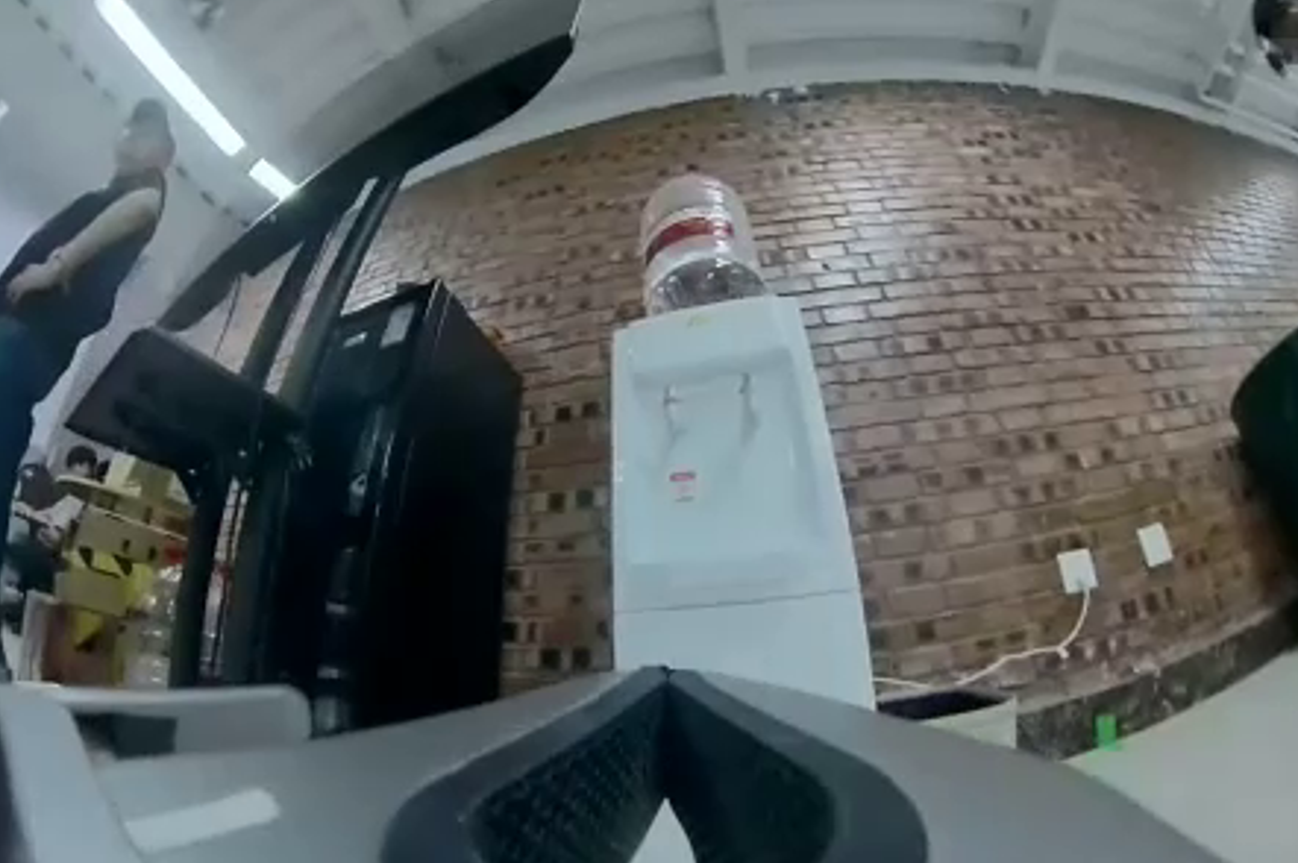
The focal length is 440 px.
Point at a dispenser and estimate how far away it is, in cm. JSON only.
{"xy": [729, 491], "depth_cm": 57.7}
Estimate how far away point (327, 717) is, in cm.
49.2
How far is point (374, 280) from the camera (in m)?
1.559
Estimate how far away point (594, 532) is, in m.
0.975
